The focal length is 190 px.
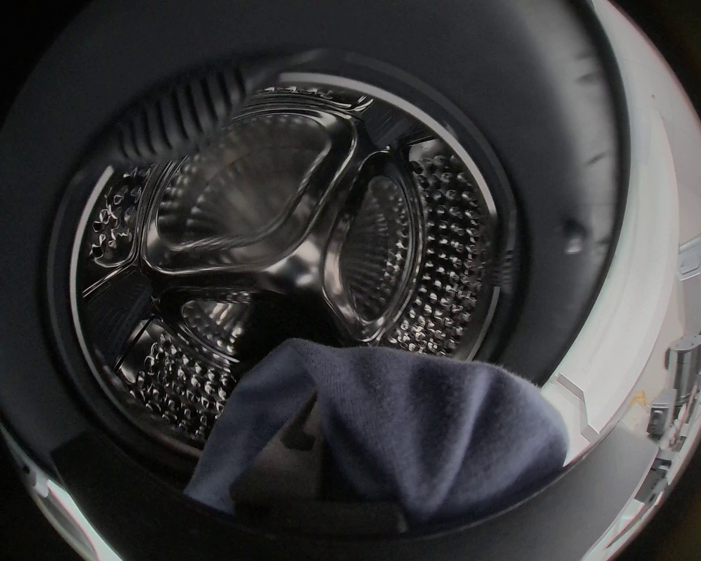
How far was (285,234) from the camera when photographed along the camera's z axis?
250 mm

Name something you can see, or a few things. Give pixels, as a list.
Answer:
- drum [292, 220]
